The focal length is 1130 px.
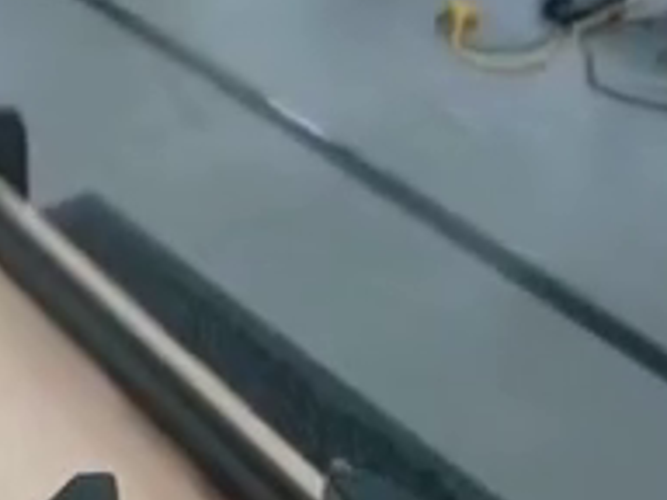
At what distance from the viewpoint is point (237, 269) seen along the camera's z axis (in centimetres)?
208.3

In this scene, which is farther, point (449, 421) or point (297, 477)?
point (449, 421)

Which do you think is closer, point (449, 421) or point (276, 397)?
point (276, 397)

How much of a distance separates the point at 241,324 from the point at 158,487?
50.5 centimetres

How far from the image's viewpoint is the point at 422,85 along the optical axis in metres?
2.799

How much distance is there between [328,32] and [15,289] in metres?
2.471

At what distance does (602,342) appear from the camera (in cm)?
205.4

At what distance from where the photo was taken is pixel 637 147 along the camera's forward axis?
8.743 feet

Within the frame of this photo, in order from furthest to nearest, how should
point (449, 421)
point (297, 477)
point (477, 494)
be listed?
point (449, 421) → point (477, 494) → point (297, 477)

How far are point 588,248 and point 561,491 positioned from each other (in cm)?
68.6

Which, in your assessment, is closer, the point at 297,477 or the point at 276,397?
the point at 297,477

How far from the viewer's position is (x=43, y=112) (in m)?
2.466

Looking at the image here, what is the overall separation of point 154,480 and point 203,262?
63.53 inches

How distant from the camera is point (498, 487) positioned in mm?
1716

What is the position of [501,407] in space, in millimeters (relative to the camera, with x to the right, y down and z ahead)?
(257, 254, 1866)

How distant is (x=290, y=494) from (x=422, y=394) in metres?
1.413

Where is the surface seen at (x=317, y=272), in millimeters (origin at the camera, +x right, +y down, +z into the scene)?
(-37, 43, 2106)

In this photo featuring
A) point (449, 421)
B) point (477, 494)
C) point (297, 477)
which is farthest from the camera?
point (449, 421)

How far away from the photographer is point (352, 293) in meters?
2.070

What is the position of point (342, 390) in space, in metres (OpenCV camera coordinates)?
(0.004, 0.117, 0.945)

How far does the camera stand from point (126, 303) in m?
0.560

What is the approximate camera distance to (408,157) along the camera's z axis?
2505 millimetres

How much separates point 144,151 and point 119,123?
0.128 m
